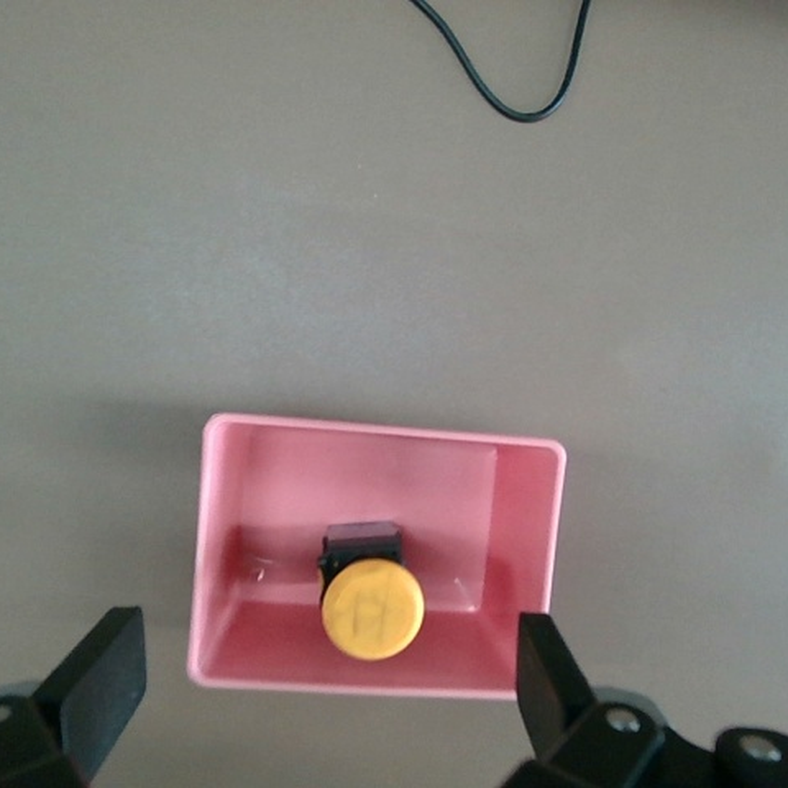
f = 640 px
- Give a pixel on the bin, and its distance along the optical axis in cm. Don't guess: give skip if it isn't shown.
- (524, 524), 29 cm
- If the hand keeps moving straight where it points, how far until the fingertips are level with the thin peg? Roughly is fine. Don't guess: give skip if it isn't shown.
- skip
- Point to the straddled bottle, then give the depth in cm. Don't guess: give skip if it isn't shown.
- skip
